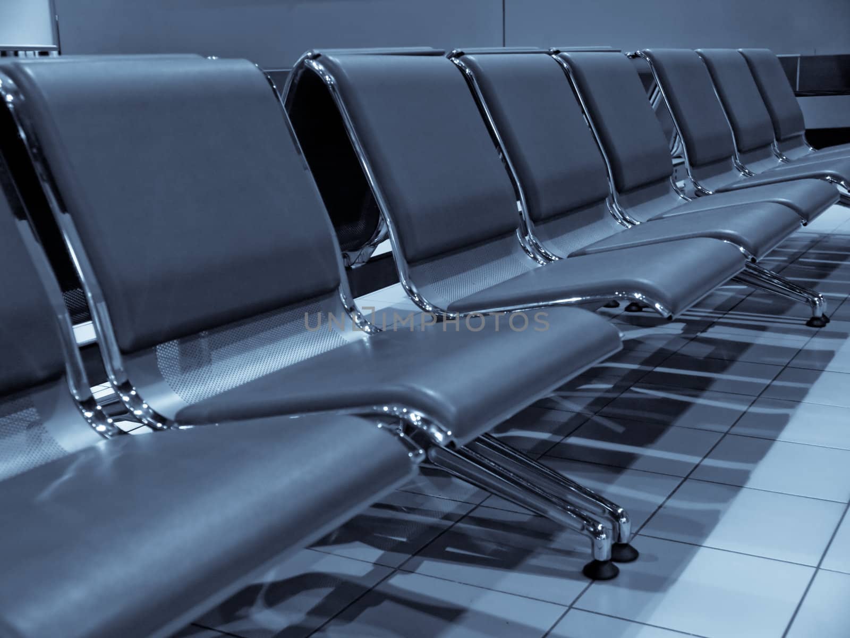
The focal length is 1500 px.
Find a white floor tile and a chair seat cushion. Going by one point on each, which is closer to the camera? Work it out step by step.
White floor tile: at (748, 521), depth ~ 224.9 cm
Chair seat cushion: at (432, 369), depth ~ 187.2 cm
Comparison: 187.2 < 224.9
Answer: chair seat cushion
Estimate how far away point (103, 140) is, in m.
1.96
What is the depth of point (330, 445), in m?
1.69
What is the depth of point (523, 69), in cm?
278.7
